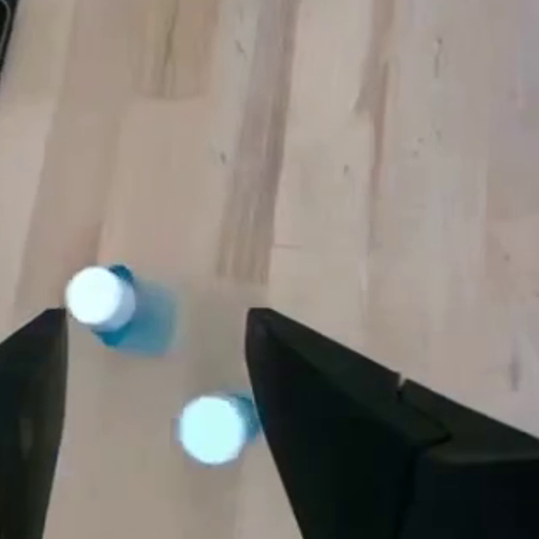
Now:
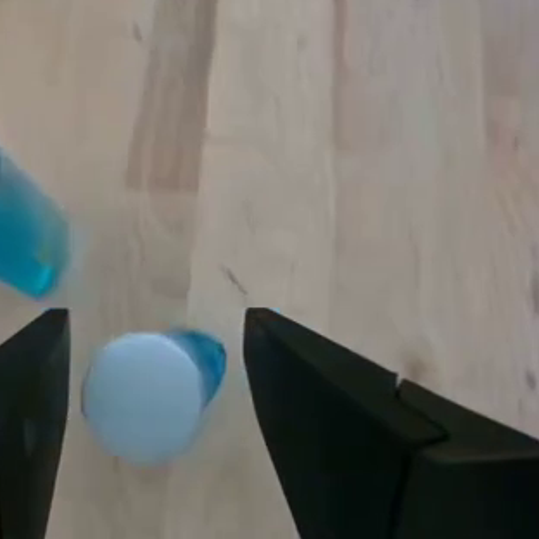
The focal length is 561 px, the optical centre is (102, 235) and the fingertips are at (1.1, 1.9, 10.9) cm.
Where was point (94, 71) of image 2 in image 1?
[191, 185]
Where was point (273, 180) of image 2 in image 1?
[323, 277]
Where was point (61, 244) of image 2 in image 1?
[170, 321]
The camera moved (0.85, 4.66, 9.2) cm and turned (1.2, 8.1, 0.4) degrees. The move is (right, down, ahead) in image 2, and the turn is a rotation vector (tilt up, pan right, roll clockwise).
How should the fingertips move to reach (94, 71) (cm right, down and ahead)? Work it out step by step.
Match in image 1: (191, 185)
Lens distortion: small
With the camera's turn undone = (191, 185) rotated by (-1.2, -8.1, -0.4) degrees = (111, 197)
Shift in y = 197 − 71 = 126 px
Pixels from centre = 197 − 235 = -38 px
Depth = (focal length × move down − pixels from centre × move ahead) / shift = (561 × 4.66 − (-38) × 9.2) / 126 = (2614.26 − (-349.6)) / 126 = 2963.86 / 126 = 23.5 cm
Right of the camera = (x − centre x) × depth / focal length = (94 − 102) × 23.5 / 561 = -0.3 cm
Down from the camera = (y − centre y) × depth / focal length = (71 − 235) × 23.5 / 561 = -6.9 cm
From the fingertips = (right, down, depth) − fingertips = (-0.3, -6.9, 23.5) − (1.1, 1.9, 10.9) = (-1.4, -8.8, 12.6) cm
Between the fingers? no
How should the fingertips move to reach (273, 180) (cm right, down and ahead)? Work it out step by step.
Match in image 1: (323, 277)
Lens distortion: small
With the camera's turn undone = (323, 277) rotated by (-1.2, -8.1, -0.4) degrees = (236, 286)
Shift in y = 286 − 180 = 106 px
Pixels from centre = 286 − 235 = 51 px
Depth = (focal length × move down − pixels from centre × move ahead) / shift = (561 × 4.66 − 51 × 9.2) / 106 = (2614.26 − 469.2) / 106 = 2145.06 / 106 = 20.2 cm
Right of the camera = (x − centre x) × depth / focal length = (273 − 102) × 20.2 / 561 = 6.2 cm
Down from the camera = (y − centre y) × depth / focal length = (180 − 235) × 20.2 / 561 = -2.0 cm
From the fingertips = (right, down, depth) − fingertips = (6.2, -2.0, 20.2) − (1.1, 1.9, 10.9) = (5.1, -3.9, 9.3) cm
Between the fingers? no
